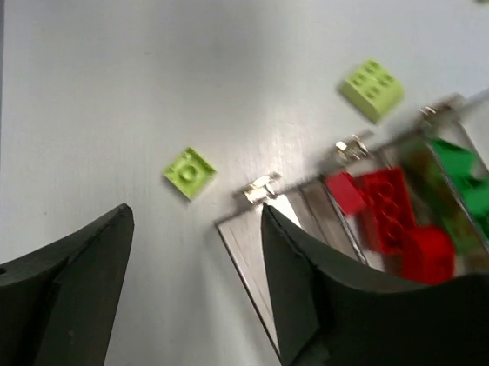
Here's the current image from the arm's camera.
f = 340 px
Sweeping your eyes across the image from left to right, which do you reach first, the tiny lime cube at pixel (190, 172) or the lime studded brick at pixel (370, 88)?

the tiny lime cube

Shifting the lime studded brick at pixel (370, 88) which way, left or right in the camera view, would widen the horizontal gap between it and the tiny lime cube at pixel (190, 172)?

right

